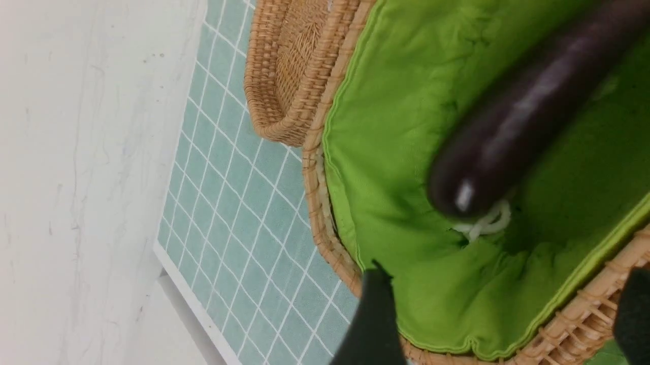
whats closer to the camera the surface at (589, 315) or the surface at (203, 97)
=> surface at (589, 315)
Which object lies further away from the lens, the surface at (353, 191) or the surface at (101, 50)?
=> surface at (101, 50)
Depth to the surface at (245, 275), please. [millimetres]
=> 522
camera to the surface at (249, 147) distance pls
[millimetres]
=> 493
